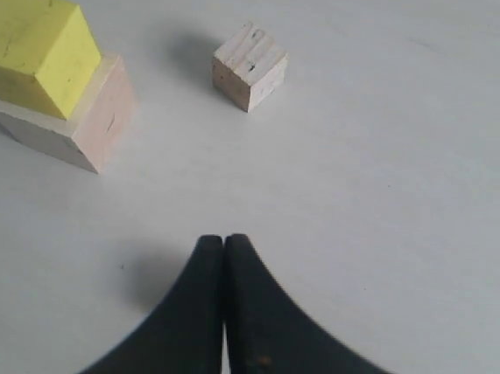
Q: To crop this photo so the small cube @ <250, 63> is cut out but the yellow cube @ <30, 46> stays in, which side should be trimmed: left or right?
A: Right
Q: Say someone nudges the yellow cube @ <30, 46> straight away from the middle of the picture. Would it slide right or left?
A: Left
